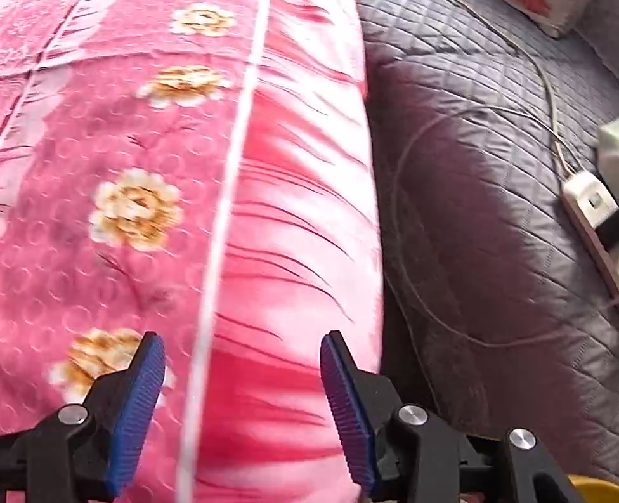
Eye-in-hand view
Relative to the camera, the grey quilted bedspread seen at x=498, y=144 sits at a depth of 40cm.
Relative to the camera, the spot at pixel x=361, y=319 sits at a depth of 24cm.
Relative to the camera, the spot at pixel x=434, y=247 sits at a depth of 46cm.
Relative to the camera, the spot at pixel x=25, y=44 sits at a depth of 25cm.
Relative to the camera, the spot at pixel x=487, y=92 sits at a depth of 43cm.
Relative to the camera, the spot at pixel x=540, y=14 sits at a depth of 57cm.
